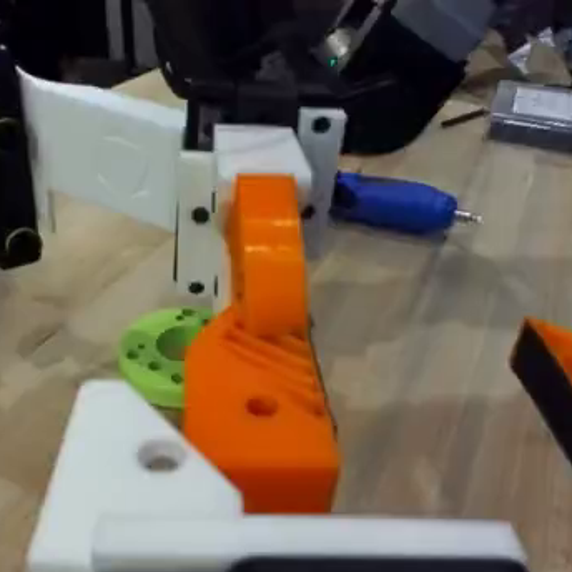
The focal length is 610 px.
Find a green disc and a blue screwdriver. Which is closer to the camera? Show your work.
Green disc: pixel (157, 338), depth: about 41.7 cm
Blue screwdriver: pixel (404, 207), depth: about 56.4 cm
Depths: 41.7 < 56.4
Answer: green disc
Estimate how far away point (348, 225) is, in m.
0.593
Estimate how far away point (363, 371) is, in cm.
42.4
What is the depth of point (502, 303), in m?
0.494
